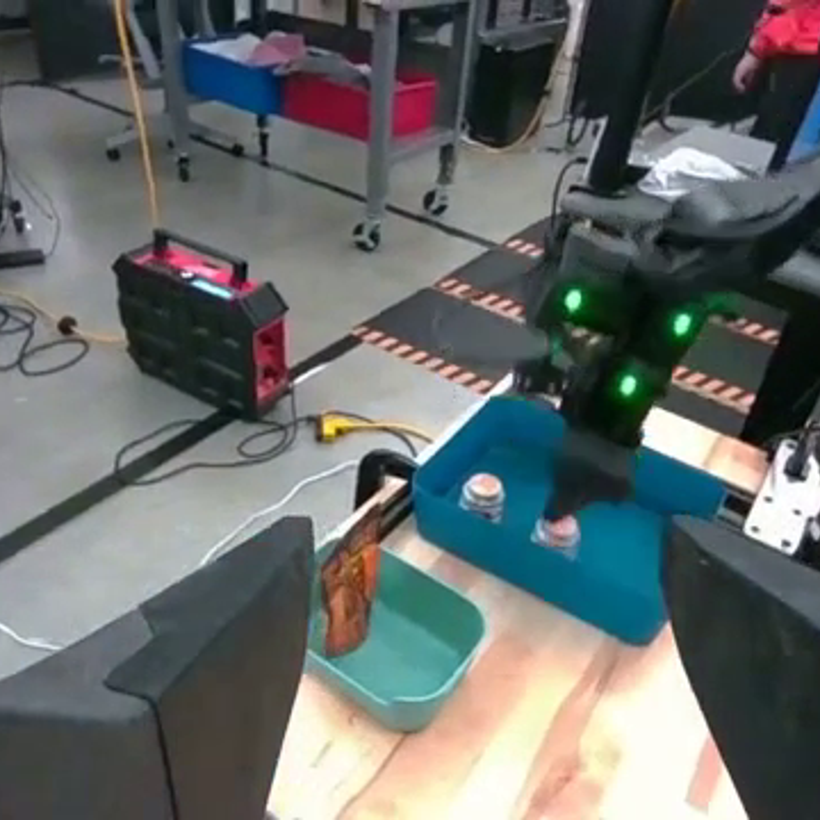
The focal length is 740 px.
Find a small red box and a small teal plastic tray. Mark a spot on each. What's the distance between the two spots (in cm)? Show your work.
Small red box: pixel (329, 103), depth ≈ 322.9 cm
Small teal plastic tray: pixel (399, 675), depth ≈ 58.3 cm
Offset across the image ≈ 162.8 cm
Depth offset = 322.9 − 58.3 = 264.6 cm
Straight-line distance = √(offset across the image² + depth offset²) = √(162.8² + 264.6²) = 310.7 cm
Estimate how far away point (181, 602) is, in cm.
7.6
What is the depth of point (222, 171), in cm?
387.7
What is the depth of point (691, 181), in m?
1.13
